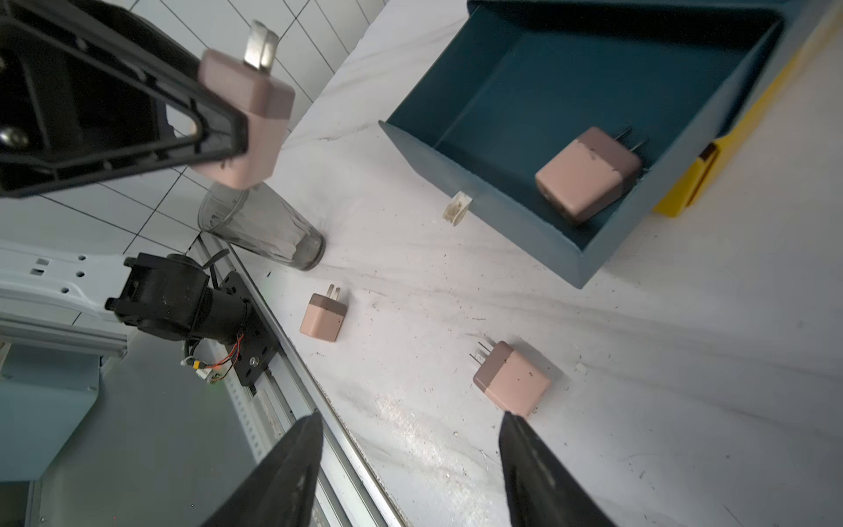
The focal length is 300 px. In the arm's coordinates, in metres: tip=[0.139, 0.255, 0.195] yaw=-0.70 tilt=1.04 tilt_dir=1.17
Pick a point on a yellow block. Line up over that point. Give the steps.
Yellow block: at (707, 167)
Where the gripper would land: (515, 437)
Gap right in the picture ≈ 0.160 m
Gap up in the picture ≈ 0.147 m
Picture right, in the arm's axes = (cos(yaw), sin(yaw)) = (cos(-0.70), sin(-0.70)) = (0.765, -0.644)
Picture up, in the arm's axes = (-sin(yaw), cos(yaw)) = (0.644, 0.765)
Move = gap right * picture right + gap up * picture up = 0.160 * (0.765, -0.644) + 0.147 * (0.644, 0.765) = (0.217, 0.009) m
New position = tip + move = (0.139, 0.255) + (0.217, 0.009) = (0.356, 0.264) m
Length of the move = sqrt(0.217^2 + 0.009^2) = 0.217 m
Lined up already (within 0.02 m)? 0.217 >= 0.02, so no
